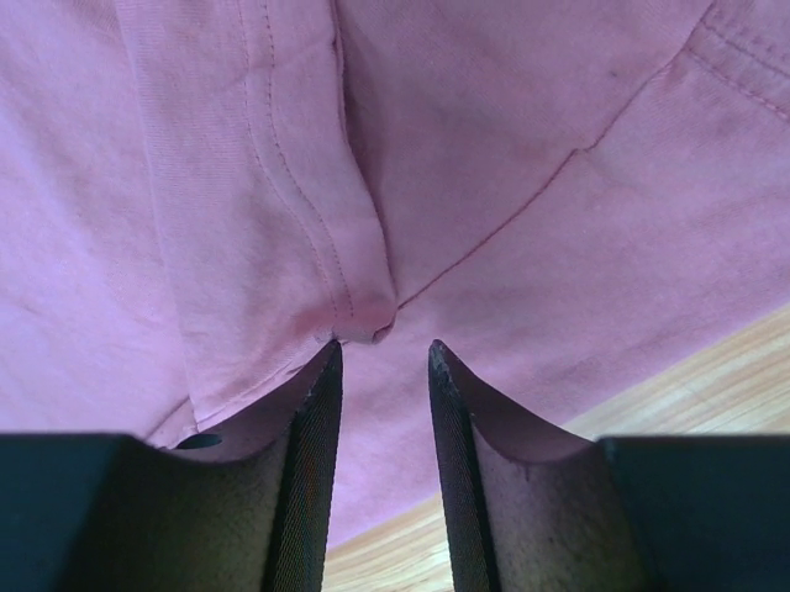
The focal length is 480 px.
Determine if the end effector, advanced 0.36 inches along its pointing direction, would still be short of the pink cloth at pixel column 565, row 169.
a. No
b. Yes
b
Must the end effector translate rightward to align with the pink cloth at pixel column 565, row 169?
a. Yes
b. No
a
